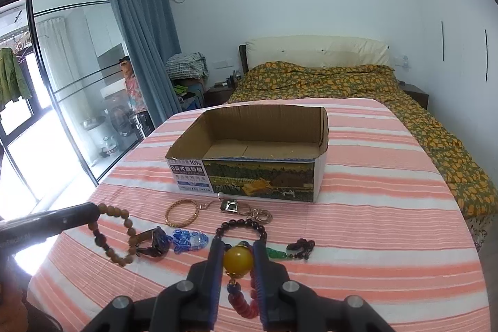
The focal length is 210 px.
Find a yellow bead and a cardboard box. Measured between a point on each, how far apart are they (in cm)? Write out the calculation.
Yellow bead: at (237, 257), depth ≈ 11.1 cm
Cardboard box: at (245, 150), depth ≈ 49.2 cm
Offset in the image plane ≈ 12.9 cm
Depth offset = 49.2 - 11.1 = 38.1 cm
Distance = √(offset in the image plane² + depth offset²) = √(12.9² + 38.1²) = 40.2 cm
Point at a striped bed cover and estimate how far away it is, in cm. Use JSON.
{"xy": [389, 231], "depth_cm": 25.2}
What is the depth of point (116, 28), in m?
1.730
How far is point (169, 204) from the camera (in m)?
0.406
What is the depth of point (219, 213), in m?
0.361
